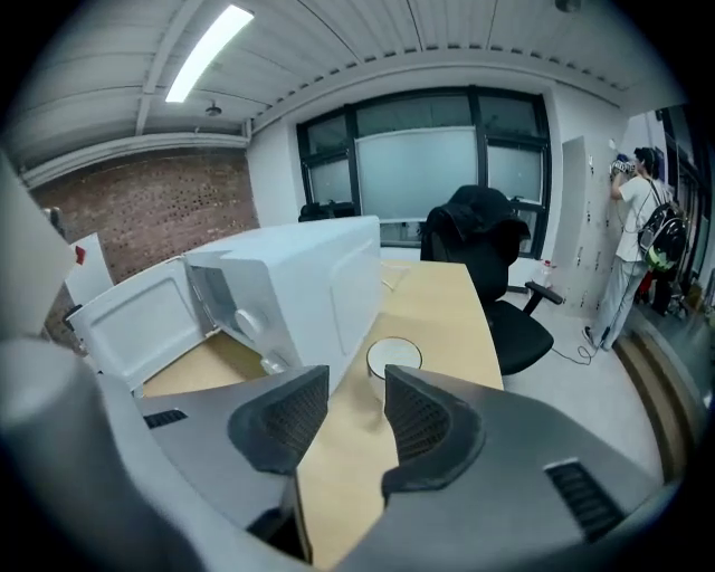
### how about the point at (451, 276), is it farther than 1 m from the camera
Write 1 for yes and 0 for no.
0

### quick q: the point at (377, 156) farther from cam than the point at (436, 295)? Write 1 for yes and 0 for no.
1

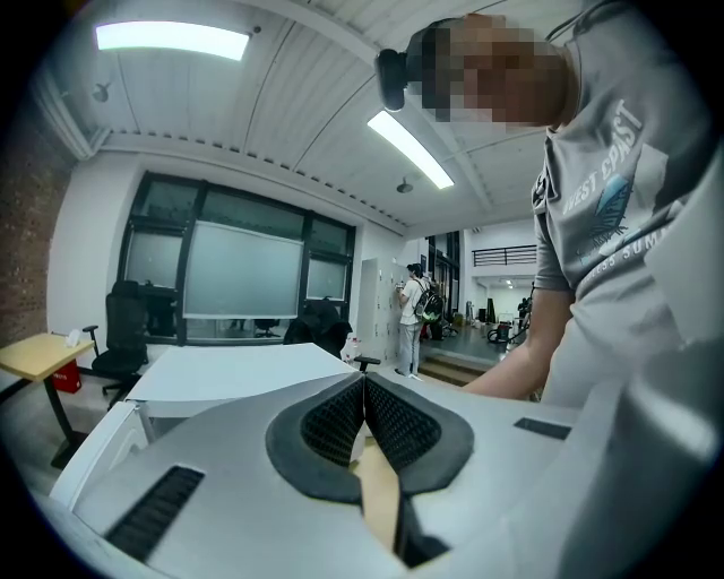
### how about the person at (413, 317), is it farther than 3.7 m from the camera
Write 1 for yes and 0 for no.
0

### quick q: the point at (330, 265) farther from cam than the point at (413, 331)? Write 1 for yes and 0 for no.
1

